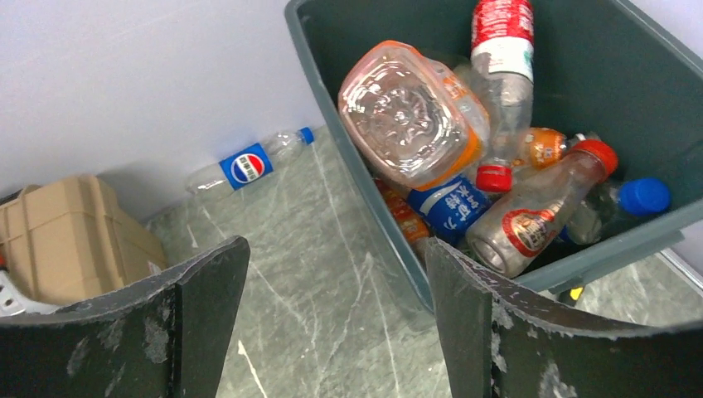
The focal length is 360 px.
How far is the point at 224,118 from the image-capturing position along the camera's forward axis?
0.563 m

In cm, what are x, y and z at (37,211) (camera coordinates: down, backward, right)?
(1.2, -39.3, -34.8)

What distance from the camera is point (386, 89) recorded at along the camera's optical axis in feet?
0.777

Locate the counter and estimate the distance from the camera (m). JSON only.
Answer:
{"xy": [315, 274], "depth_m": 0.564}

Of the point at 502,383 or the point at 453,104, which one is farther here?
the point at 453,104

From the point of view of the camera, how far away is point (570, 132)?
14.90 inches

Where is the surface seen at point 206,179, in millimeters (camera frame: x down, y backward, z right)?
(-38, -614, -247)

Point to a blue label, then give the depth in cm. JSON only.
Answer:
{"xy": [452, 203], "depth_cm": 34.3}

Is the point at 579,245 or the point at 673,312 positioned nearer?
the point at 579,245

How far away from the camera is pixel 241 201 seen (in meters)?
0.631

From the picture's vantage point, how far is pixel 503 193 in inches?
13.20

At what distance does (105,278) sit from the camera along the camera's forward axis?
36.6 centimetres

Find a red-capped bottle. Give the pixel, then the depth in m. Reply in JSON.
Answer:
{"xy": [530, 220], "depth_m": 0.294}

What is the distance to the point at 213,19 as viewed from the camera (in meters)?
0.438

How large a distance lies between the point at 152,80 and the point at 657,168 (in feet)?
1.822

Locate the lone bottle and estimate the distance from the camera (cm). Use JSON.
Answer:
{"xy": [248, 166], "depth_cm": 60.1}

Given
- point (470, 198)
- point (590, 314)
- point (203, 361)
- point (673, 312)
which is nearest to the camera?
point (590, 314)

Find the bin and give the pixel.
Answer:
(332, 99)

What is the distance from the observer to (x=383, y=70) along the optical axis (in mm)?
237

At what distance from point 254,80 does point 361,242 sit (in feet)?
0.987

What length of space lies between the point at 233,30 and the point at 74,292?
1.159 ft

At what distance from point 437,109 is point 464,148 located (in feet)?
0.100
